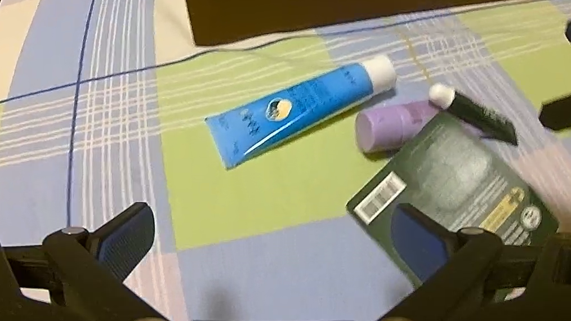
Operator: Check the length of the blue tube @ 249,129. Answer in centimetres.
Robot: 13.8
Operator: What's the camera's distance to the purple tube @ 383,126? Answer in centimetres.
Robot: 25.8
Operator: I need the width of the blue tube @ 249,129. Answer in centimetres.
Robot: 3.3
Operator: Which is further off, the blue tube @ 249,129 or the green card pack?
Robot: blue tube
